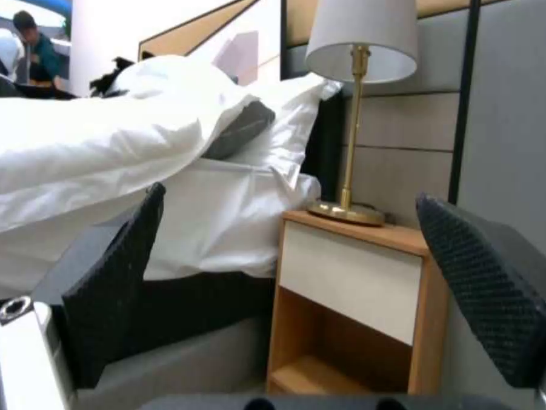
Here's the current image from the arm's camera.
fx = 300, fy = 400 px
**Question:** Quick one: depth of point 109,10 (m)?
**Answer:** About 2.480 metres

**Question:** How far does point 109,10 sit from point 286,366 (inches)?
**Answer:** About 106.2 inches

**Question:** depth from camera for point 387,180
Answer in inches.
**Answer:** About 35.6 inches

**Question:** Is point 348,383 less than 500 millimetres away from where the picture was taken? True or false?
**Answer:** False

